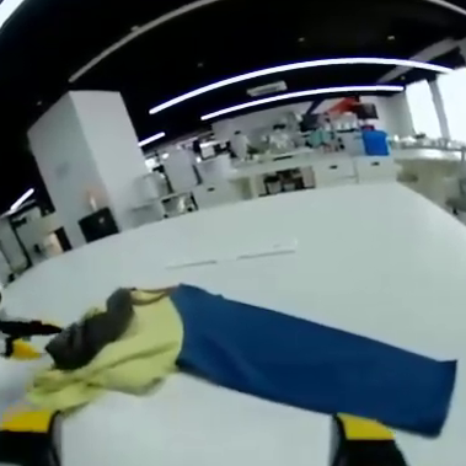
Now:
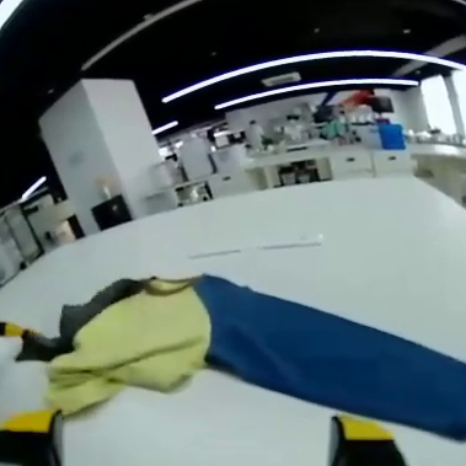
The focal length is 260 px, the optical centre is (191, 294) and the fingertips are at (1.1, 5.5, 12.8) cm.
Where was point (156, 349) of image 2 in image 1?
[132, 355]
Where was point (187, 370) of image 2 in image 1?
[159, 374]
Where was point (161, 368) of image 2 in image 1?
[136, 372]
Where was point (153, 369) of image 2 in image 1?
[128, 373]
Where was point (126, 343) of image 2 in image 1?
[104, 350]
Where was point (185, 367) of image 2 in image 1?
[157, 371]
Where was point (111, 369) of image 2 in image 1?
[90, 374]
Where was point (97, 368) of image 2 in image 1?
[78, 373]
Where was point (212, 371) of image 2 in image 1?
[182, 375]
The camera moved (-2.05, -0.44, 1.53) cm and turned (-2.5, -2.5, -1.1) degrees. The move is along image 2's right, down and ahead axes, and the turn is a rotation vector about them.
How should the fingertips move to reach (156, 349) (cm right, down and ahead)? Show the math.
In image 1: (132, 355)
Lens distortion: too large to triangulate
Depth ~ 32.0 cm
Right of the camera ~ -4.4 cm
Down from the camera ~ 6.9 cm
Offset = (right, down, depth) - fingertips = (-4.4, 6.9, 32.0) - (1.1, 5.5, 12.8) = (-5.5, 1.4, 19.2) cm
If I closed now, would that point be between the fingertips? no
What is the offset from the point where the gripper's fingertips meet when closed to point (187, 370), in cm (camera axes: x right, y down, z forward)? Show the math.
In image 1: (159, 374)
Lens distortion: small
Corrected for the turn = (159, 374) rotated by (2.5, 2.5, 1.1) degrees = (169, 361)
Parallax in x = 169 - 187 = -18 px
Pixels from centre = 169 - 191 = -22 px
Depth = (focal length * move right - pixels from centre * move ahead) / parallax = (260 * (-2.05) - (-22) * 1.53) / (-18) = (-533 - (-33.66)) / (-18) = -499.34 / (-18) = 27.7 cm
Right of the camera ~ -0.5 cm
Down from the camera ~ 8.4 cm
Offset = (right, down, depth) - fingertips = (-0.5, 8.4, 27.7) - (1.1, 5.5, 12.8) = (-1.6, 2.9, 14.9) cm
If I closed now, would that point be between the fingertips? no
